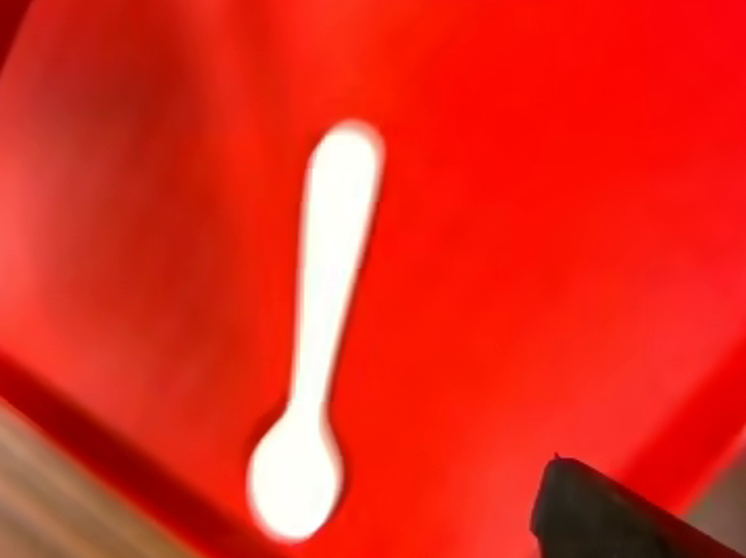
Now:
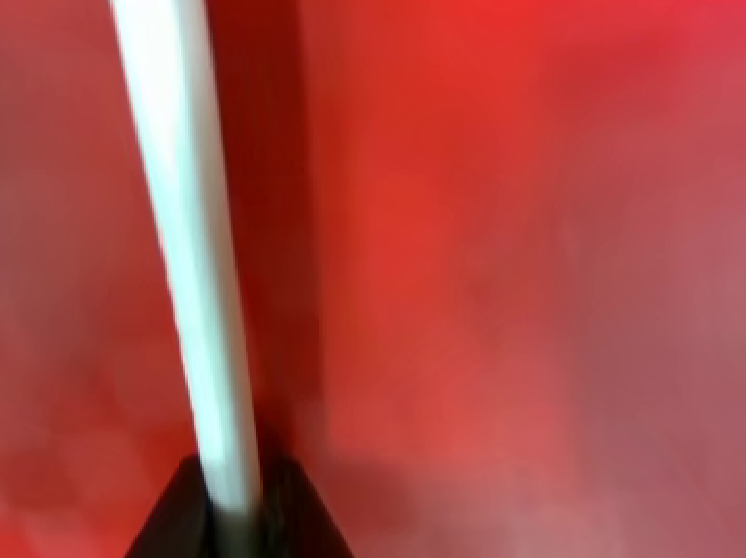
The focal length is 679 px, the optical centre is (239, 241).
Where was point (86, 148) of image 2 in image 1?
[273, 341]
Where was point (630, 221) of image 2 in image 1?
[452, 379]
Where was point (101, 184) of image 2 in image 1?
[277, 352]
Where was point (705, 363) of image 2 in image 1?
[482, 431]
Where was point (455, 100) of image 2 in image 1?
[393, 337]
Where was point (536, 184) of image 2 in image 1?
[421, 365]
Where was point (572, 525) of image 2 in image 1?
[443, 493]
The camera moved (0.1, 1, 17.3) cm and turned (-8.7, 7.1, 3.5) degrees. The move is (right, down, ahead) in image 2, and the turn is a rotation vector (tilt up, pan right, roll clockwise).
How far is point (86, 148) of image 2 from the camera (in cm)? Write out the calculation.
Match in image 1: (273, 341)
Lens distortion: small
With the camera's turn undone = (273, 341) rotated by (8.7, -7.1, -3.5) degrees = (192, 237)
Parallax in x = 192 - 86 = 106 px
Pixels from centre = 192 - 239 = -47 px
Depth = (focal length × move right - pixels from centre × move ahead) / parallax = (679 × 0.1 - (-47) × 17.3) / 106 = (67.9 - (-813.1)) / 106 = 881 / 106 = 8.3 cm
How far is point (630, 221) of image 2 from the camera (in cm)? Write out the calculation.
Match in image 1: (452, 379)
Lens distortion: small
With the camera's turn undone = (452, 379) rotated by (8.7, -7.1, -3.5) degrees = (364, 261)
Parallax in x = 364 - 630 = -266 px
Pixels from centre = 364 - 239 = 125 px
Depth = (focal length × move right - pixels from centre × move ahead) / parallax = (679 × 0.1 - 125 × 17.3) / (-266) = (67.9 - 2162.5) / (-266) = -2094.6 / (-266) = 7.9 cm
